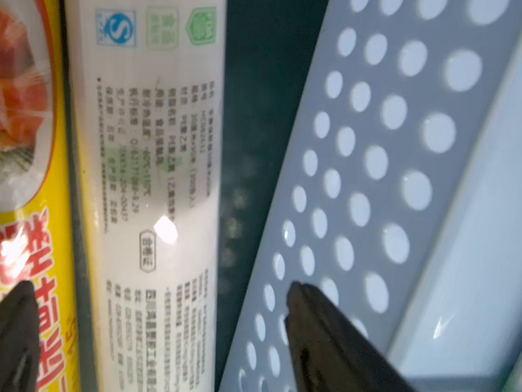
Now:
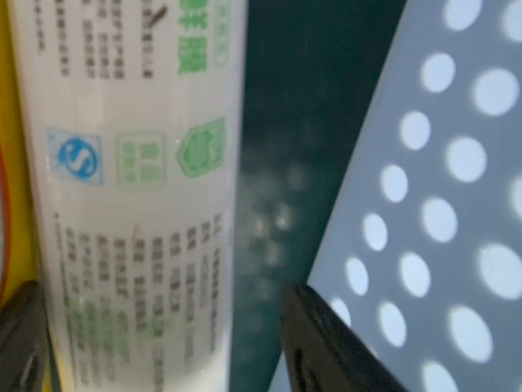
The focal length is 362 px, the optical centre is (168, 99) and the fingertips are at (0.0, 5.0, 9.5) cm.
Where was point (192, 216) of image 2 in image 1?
[195, 76]
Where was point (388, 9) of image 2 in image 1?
out of view
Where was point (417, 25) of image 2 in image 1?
out of view
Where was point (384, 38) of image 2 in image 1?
out of view
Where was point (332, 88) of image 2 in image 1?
[289, 26]
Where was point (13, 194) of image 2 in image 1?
[58, 82]
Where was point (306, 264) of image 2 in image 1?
[275, 174]
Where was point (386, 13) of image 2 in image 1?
out of view
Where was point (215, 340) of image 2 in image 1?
[209, 187]
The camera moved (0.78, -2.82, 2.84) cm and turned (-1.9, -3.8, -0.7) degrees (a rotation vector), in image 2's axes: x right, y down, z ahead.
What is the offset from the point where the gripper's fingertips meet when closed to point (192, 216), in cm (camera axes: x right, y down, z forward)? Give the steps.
Match in image 1: (195, 76)
Lens distortion: small
With the camera's turn undone = (195, 76) rotated by (1.9, 3.8, 0.7) degrees = (220, 64)
Parallax in y = 64 - 216 = -152 px
Pixels from centre = 64 - 99 = -35 px
Depth = (focal length * move down - pixels from centre * move ahead) / parallax = (362 * (-2.82) - (-35) * 2.84) / (-152) = (-1020.84 - (-99.4)) / (-152) = -921.44 / (-152) = 6.1 cm
Right of the camera: about 0.4 cm
Down from the camera: about 1.8 cm
From the fingertips = (right, down, depth) - fingertips = (0.4, 1.8, 6.1) - (0.0, 5.0, 9.5) = (0.4, -3.2, -3.4) cm
Between the fingers? no
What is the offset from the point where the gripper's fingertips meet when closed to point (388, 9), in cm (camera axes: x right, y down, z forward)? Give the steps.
Match in image 1: out of view, so can't triangulate
Depth: about 10.3 cm
Right of the camera: about 6.3 cm
Down from the camera: about -2.4 cm
From the fingertips = (right, down, depth) - fingertips = (6.3, -2.4, 10.3) - (0.0, 5.0, 9.5) = (6.3, -7.4, 0.8) cm
Between the fingers? no
